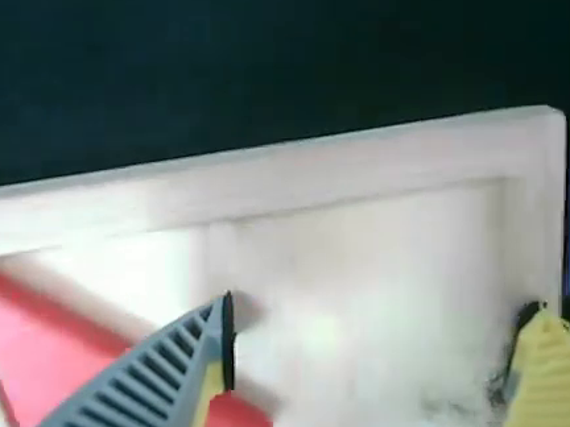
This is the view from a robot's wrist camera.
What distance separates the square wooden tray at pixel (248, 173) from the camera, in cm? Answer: about 10.5 centimetres
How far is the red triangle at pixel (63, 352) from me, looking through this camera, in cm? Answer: about 11.3 centimetres
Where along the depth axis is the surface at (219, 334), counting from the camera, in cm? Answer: about 10.7 centimetres
